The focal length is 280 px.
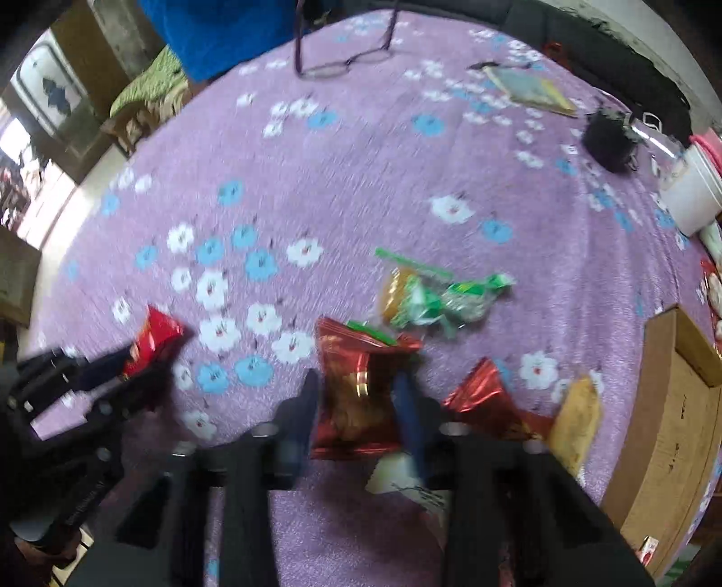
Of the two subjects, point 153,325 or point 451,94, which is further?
point 451,94

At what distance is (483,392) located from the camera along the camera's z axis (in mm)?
111

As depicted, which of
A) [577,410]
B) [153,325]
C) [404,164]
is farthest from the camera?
[404,164]

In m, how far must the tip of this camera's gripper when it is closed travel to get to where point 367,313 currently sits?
0.035

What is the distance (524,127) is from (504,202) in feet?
0.391

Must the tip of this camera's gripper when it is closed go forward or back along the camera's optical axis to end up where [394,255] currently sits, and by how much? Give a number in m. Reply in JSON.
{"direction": "forward", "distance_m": 0.026}

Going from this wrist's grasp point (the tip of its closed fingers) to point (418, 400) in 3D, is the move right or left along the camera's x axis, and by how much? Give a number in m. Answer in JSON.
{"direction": "right", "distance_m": 0.020}

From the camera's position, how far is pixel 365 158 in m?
0.178

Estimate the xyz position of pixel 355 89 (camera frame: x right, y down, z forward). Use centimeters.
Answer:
(-0.3, -20.5, 20.8)

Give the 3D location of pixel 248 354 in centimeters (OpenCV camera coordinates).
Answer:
(-6.0, 2.8, 14.2)

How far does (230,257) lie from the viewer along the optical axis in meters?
0.160

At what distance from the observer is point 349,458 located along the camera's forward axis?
0.114 m

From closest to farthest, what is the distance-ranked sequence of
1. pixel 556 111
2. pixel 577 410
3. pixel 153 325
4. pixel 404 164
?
pixel 577 410 < pixel 153 325 < pixel 404 164 < pixel 556 111

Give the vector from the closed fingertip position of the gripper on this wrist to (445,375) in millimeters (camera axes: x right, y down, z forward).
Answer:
(43, 1, 5)

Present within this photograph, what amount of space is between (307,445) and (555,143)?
1.003ft

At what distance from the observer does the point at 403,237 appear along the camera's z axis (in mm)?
158

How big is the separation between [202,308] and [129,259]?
9.5cm

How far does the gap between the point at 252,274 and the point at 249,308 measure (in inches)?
0.83

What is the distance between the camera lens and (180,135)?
0.650 feet

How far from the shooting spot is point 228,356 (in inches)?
5.58

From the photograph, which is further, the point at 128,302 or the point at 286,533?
the point at 128,302

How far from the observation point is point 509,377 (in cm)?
13.2

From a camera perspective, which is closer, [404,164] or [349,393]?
[349,393]

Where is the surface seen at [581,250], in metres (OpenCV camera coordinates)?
(0.159, -0.037, 0.147)

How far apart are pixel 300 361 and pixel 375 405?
0.049 metres

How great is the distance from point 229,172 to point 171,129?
0.438 feet

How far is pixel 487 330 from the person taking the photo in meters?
0.140
